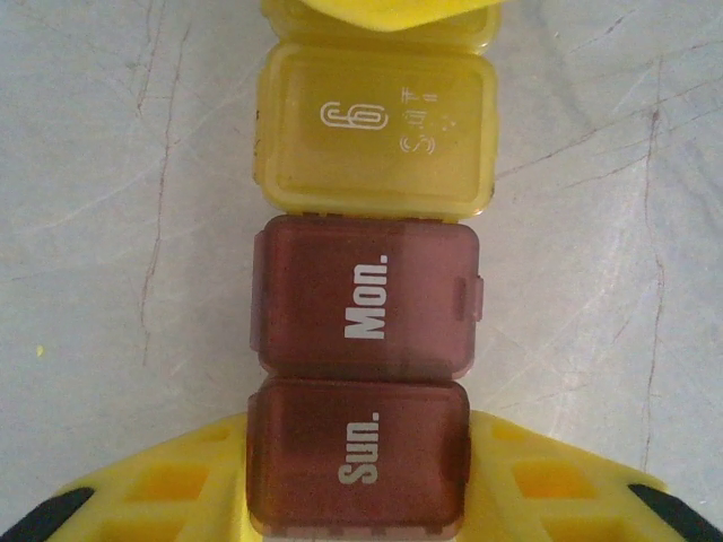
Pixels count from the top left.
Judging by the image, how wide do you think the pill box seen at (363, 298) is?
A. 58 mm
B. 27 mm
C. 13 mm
B
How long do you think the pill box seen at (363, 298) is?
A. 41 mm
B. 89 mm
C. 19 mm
A
